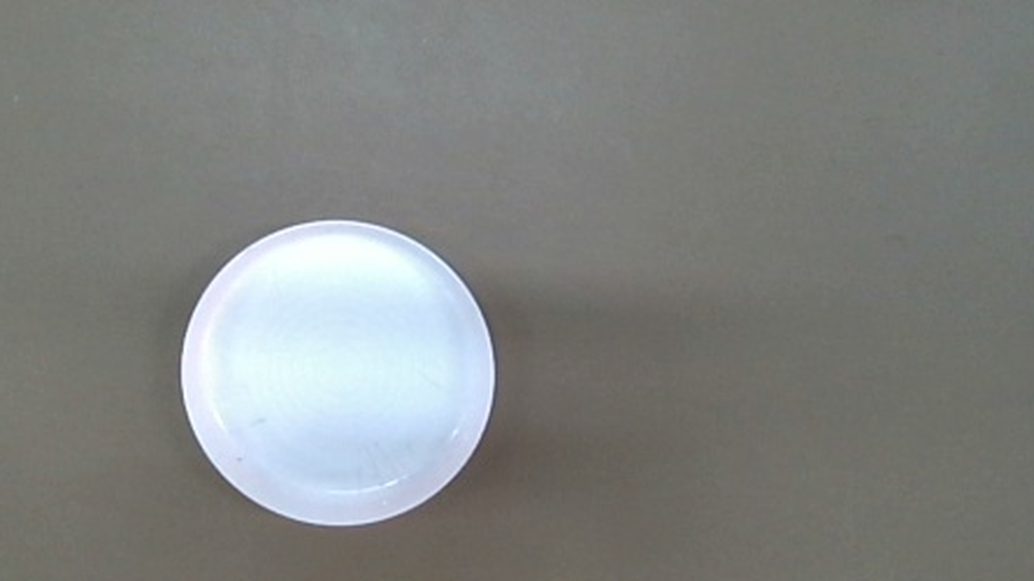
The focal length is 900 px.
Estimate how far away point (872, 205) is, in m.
0.536
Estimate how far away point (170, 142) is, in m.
0.532
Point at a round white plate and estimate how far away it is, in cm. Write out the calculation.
Location: (338, 363)
Edges: (182, 373), (493, 373)
Size in pixels = 493 - 182 = 311 px
True size ~ 18.5 cm
Depth = focal length * true size / size in pixels = 900 * 18.5 / 311 = 53.5 cm
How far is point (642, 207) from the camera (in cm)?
53.7
